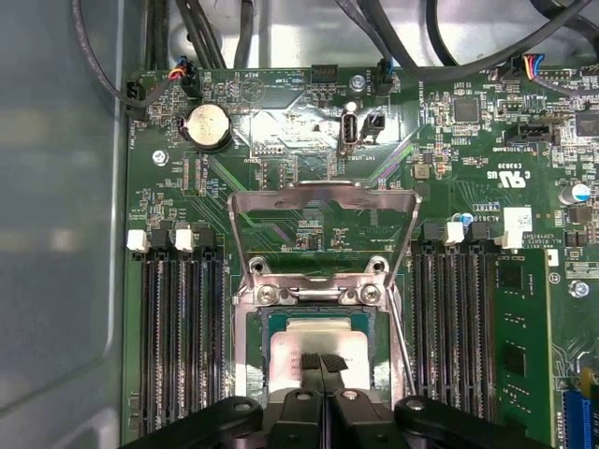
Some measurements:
In the real scene, the green board at (282, 123) and the cover at (323, 195) are separated by 42 mm, point to point.
As far as I can tell, the green board at (282, 123) is 178 mm from the camera.
The cpu at (314, 338) sits 162 mm from the camera.
Point (148, 64) appears at a camera distance of 194 mm.
The cover at (323, 195) has a depth from the camera of 169 mm.
The distance between the lens and point (275, 370) is 161 mm.
Point (335, 203) sits 173 mm from the camera.
